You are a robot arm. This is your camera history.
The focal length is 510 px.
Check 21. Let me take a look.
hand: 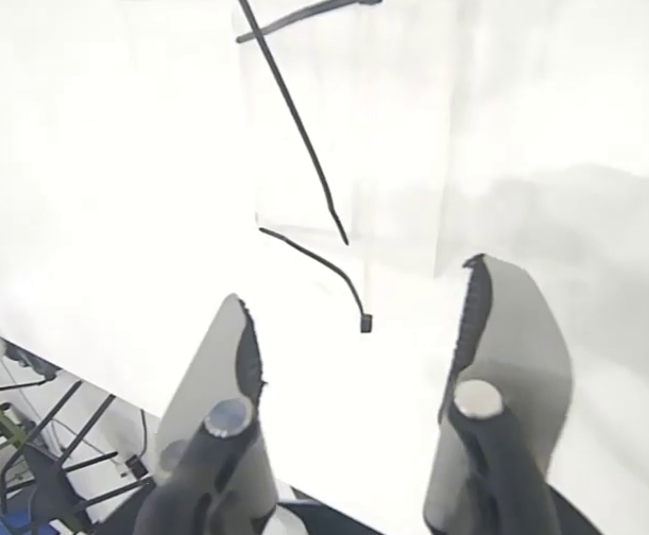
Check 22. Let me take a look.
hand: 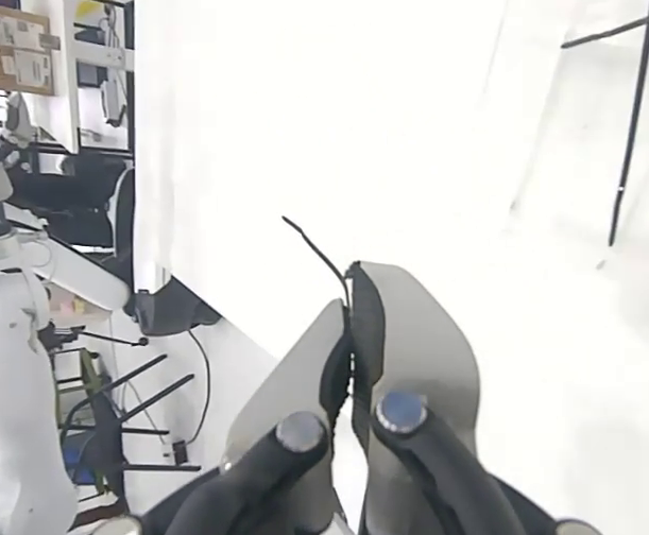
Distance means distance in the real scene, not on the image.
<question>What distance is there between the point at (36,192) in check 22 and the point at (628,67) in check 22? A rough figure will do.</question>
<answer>about 2.17 m</answer>
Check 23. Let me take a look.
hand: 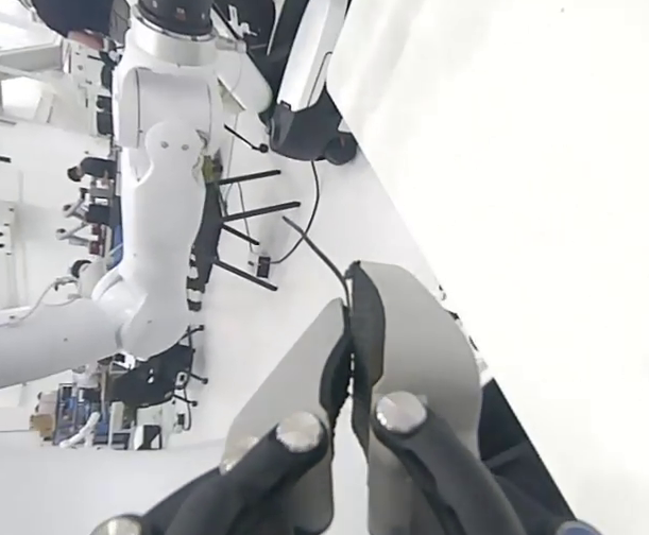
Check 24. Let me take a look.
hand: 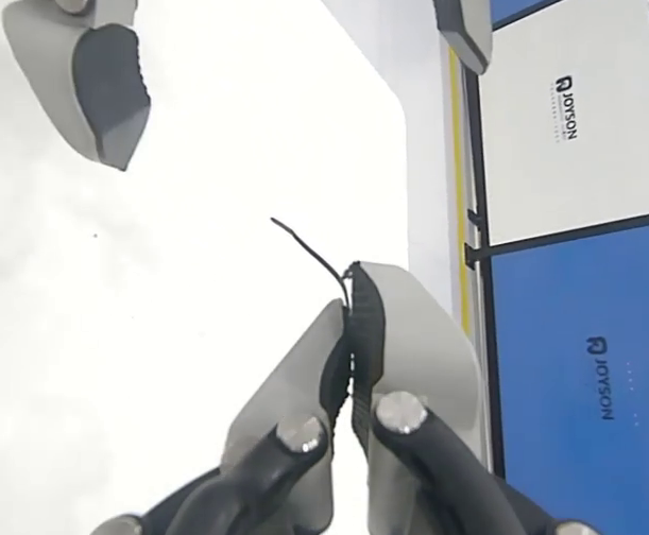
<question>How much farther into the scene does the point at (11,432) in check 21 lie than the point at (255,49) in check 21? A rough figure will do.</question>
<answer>about 3.36 m</answer>
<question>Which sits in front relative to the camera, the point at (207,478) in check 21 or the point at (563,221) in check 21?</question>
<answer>the point at (207,478) in check 21</answer>
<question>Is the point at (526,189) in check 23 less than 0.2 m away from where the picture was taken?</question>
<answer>no</answer>
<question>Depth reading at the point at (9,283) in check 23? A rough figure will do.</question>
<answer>about 5.55 m</answer>
